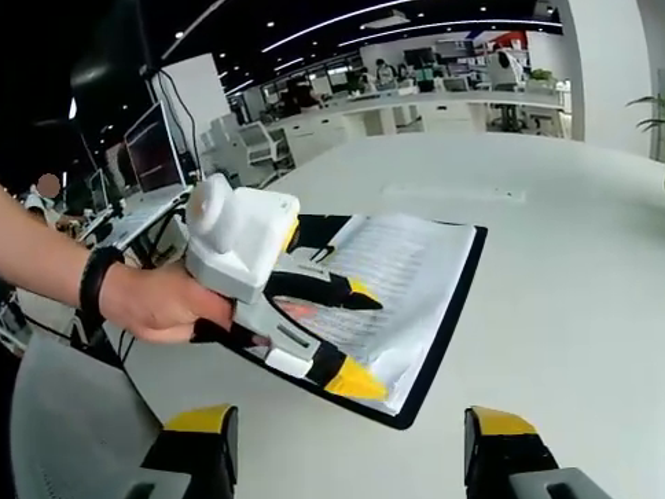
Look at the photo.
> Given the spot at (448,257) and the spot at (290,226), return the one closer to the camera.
spot at (290,226)
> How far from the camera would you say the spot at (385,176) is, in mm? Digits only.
691
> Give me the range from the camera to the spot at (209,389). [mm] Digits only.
280
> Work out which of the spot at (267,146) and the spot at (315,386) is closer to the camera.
spot at (315,386)
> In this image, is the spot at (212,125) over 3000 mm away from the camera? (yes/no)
Yes
